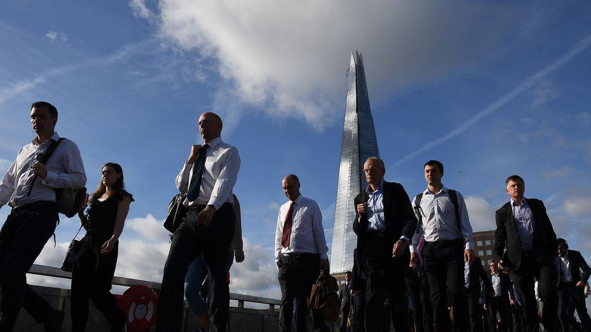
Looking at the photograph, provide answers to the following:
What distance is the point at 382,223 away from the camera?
17.8 feet

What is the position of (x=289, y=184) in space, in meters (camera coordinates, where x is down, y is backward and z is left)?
(0.27, -6.88, 0.08)

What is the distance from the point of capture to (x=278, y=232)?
6.82 metres

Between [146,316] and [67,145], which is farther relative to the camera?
[146,316]

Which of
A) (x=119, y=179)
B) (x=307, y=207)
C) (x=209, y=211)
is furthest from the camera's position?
(x=307, y=207)

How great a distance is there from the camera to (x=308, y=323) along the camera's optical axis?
40.8 feet

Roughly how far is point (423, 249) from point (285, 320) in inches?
77.8

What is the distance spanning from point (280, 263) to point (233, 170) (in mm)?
2466

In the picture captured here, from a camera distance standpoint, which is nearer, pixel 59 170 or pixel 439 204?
pixel 59 170

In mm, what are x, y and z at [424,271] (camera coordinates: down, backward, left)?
(1344, -5949, -1641)

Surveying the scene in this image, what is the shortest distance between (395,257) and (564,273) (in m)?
4.93

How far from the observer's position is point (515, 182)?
6.65 m

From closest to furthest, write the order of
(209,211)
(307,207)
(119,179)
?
(209,211) → (119,179) → (307,207)

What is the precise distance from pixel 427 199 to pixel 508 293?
6.77 metres

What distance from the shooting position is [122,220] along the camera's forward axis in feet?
17.5

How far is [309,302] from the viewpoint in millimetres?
6082

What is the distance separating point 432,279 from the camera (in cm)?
567

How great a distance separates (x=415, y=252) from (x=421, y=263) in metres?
0.56

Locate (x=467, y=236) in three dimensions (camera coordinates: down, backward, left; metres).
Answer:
(0.86, -5.73, -2.12)

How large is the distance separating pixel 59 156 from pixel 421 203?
4.35 m

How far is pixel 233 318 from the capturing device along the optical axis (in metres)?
9.05

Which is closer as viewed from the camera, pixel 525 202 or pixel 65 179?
pixel 65 179

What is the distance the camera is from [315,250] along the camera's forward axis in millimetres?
6512
